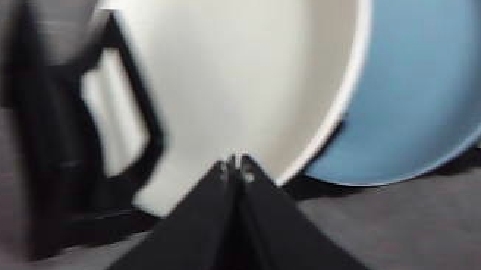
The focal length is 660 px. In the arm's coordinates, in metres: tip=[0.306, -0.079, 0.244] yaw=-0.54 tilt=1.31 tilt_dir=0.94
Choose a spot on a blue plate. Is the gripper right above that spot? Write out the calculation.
Blue plate: pixel (453, 9)
Going straight down, the gripper lands: below the picture
Gap right in the picture ≈ 0.175 m
Gap up in the picture ≈ 0.278 m
Picture right, in the arm's axes = (cos(yaw), sin(yaw)) = (cos(-0.54), sin(-0.54)) = (0.858, -0.514)
Picture up, in the arm's axes = (-sin(yaw), cos(yaw)) = (0.514, 0.858)
Move = gap right × picture right + gap up × picture up = 0.175 × (0.858, -0.514) + 0.278 × (0.514, 0.858) = (0.293, 0.149) m
New position = tip + move = (0.306, -0.079) + (0.293, 0.149) = (0.599, 0.070) m
Distance to move = √(0.293² + 0.149²) = 0.329 m
Lined up (within 0.02 m)? 0.329 ≥ 0.02, so no
